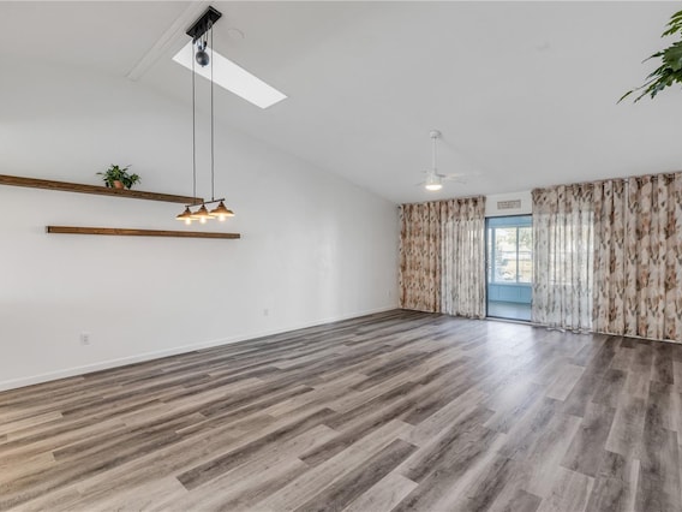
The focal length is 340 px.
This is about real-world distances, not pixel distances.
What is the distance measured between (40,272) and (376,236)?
250 inches

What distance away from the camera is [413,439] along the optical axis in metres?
2.73

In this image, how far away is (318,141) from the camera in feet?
19.6

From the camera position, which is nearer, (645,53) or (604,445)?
(604,445)

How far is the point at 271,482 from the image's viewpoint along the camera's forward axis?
2246 millimetres

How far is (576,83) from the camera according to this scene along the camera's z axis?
3661mm

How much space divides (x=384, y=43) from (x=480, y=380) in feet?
12.6

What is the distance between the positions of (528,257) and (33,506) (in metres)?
9.89

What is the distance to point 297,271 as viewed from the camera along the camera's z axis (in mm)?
6733

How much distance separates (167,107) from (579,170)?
6.65 metres

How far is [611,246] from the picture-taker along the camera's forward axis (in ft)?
19.5

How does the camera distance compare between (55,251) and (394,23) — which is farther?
(55,251)

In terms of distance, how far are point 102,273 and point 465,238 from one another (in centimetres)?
685

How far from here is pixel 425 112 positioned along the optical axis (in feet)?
15.3

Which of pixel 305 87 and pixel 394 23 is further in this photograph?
pixel 305 87

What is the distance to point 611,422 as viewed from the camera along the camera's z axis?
9.67ft

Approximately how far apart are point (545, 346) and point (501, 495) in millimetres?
3861

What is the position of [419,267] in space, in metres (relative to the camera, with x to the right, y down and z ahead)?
(2.03, 0.29, 8.74)

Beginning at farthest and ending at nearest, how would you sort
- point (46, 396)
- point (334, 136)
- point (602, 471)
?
point (334, 136)
point (46, 396)
point (602, 471)

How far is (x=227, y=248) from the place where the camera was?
18.7 ft

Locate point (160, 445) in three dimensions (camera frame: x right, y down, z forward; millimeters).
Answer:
(-1432, 1499, 2708)

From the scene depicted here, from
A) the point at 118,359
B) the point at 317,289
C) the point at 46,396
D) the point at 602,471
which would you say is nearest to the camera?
the point at 602,471

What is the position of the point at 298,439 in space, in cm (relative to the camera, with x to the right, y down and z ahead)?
(-34, 148, 276)
